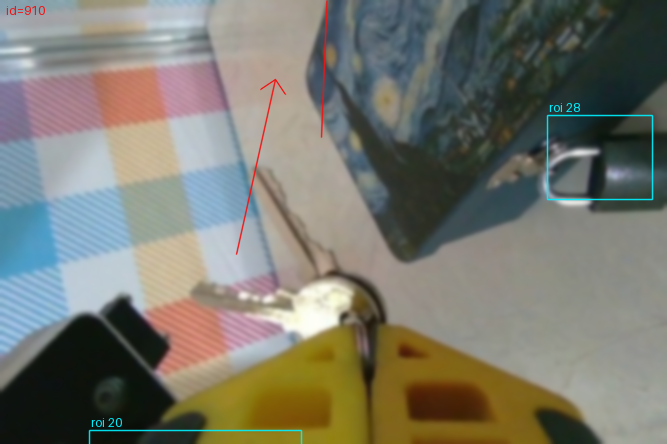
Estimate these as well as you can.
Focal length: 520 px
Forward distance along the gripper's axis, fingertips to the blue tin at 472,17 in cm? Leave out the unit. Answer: 11
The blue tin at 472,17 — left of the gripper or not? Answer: No.
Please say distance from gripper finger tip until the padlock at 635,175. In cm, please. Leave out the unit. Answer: 15
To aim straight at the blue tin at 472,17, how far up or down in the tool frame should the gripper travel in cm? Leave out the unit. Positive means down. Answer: -4
